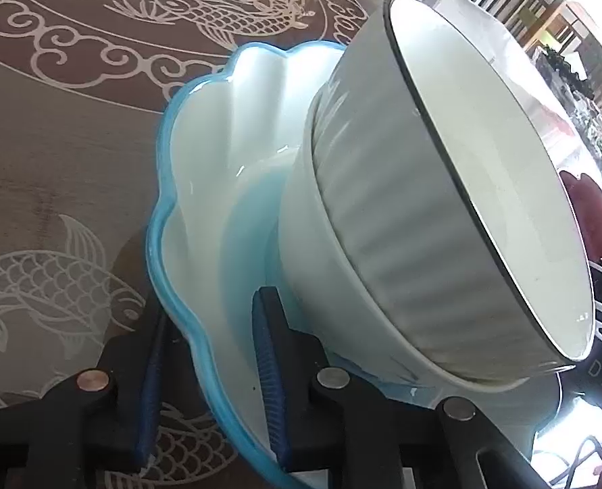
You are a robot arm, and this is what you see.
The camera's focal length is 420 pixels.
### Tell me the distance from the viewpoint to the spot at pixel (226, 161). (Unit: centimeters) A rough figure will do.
14cm.

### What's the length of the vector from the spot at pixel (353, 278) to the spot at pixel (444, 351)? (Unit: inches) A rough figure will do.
The distance is about 1in.

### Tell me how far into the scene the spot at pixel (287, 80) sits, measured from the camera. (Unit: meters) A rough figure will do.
It's roughly 0.15m from the lens.

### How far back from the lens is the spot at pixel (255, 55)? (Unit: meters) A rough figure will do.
It's 0.13m away.

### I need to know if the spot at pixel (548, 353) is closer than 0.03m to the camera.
No

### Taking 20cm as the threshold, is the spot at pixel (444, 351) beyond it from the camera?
No

